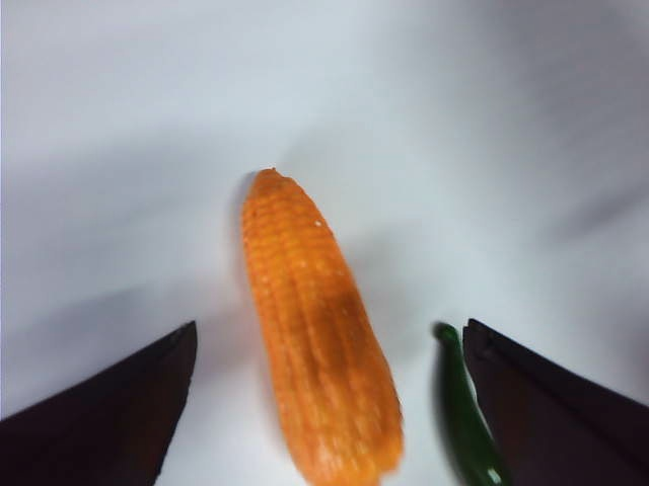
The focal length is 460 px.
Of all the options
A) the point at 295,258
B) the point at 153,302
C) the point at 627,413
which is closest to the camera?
the point at 627,413

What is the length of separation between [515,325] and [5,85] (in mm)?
282

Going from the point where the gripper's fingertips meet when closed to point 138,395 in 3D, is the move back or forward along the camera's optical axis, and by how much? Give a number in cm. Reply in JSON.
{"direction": "back", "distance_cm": 3.6}

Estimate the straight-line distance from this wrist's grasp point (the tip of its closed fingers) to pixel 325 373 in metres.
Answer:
0.05

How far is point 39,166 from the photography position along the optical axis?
0.699 feet

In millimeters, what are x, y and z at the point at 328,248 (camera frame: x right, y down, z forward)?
(-2, 2, 197)

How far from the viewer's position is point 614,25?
0.32m

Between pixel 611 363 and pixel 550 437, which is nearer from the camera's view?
pixel 550 437

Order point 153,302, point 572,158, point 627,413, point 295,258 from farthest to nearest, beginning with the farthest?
point 572,158 > point 153,302 > point 295,258 > point 627,413

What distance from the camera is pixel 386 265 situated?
243mm

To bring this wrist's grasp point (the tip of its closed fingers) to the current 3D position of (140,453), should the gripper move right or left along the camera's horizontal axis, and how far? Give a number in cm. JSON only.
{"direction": "left", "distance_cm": 4.1}

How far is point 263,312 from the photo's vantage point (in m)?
0.19

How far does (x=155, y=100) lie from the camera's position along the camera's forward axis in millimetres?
234

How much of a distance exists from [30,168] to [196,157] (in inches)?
2.88

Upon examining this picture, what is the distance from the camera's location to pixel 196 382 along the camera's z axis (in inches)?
8.19

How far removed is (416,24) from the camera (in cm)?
28.5

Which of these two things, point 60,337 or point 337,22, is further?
point 337,22

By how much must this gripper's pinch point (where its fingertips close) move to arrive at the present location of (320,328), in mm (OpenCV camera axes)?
(-4, 6, 47)

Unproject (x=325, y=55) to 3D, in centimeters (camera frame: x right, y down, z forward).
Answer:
(-0.4, -10.8, 26.4)

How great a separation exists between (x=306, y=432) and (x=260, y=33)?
20.9 centimetres

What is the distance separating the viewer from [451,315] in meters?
0.24

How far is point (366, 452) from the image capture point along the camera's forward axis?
17.1cm

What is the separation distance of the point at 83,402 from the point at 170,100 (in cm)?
18.5

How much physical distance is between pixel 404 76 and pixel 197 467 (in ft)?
0.76

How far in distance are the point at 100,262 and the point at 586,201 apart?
0.27 meters

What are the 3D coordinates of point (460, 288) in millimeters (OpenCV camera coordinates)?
(70, 24, 249)
